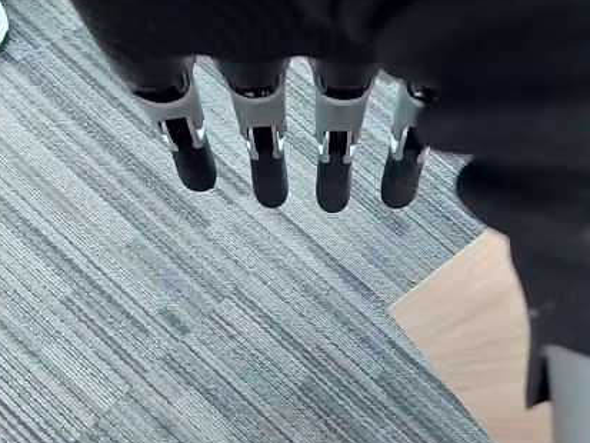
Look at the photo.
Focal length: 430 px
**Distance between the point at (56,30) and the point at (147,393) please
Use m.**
The real-world distance between the point at (56,30) and the point at (147,393) is approximately 0.570 m.

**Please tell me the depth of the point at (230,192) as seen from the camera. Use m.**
Seen from the camera, the point at (230,192) lies at a depth of 0.649 m.

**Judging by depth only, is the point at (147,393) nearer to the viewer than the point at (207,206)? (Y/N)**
Y

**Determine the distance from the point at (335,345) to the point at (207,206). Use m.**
The 3D distance between the point at (335,345) and the point at (207,206) comes to 0.267 m.

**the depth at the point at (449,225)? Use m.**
The distance from the camera to the point at (449,225) is 0.672 m.

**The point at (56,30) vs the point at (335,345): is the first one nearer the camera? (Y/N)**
N

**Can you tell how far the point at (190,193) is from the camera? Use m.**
The camera sees the point at (190,193) at a depth of 0.640 m.

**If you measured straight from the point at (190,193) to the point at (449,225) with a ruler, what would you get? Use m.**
In the real scene, the point at (190,193) and the point at (449,225) are separated by 0.395 m, point to point.

